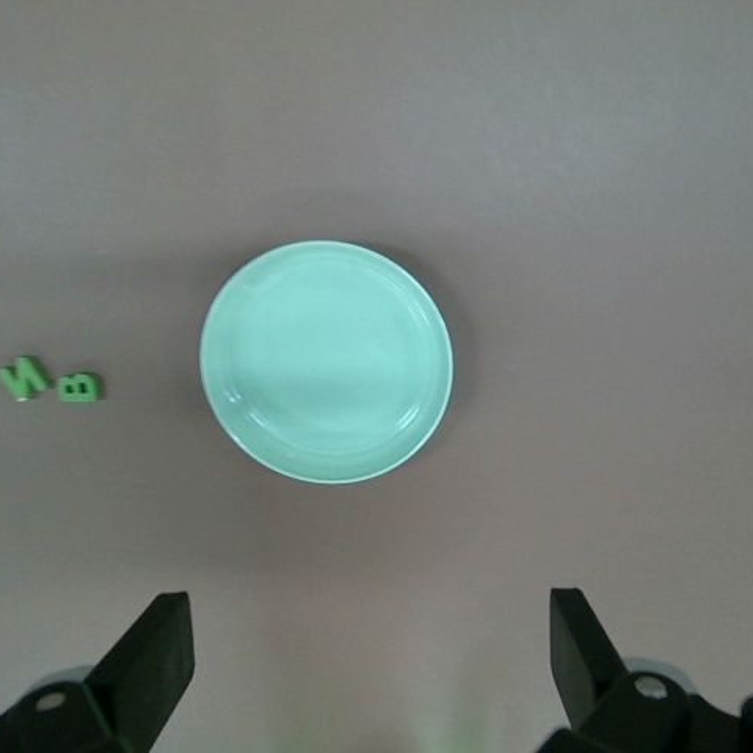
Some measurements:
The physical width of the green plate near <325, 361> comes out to 19.7 cm.
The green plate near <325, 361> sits 50.0 cm from the camera.
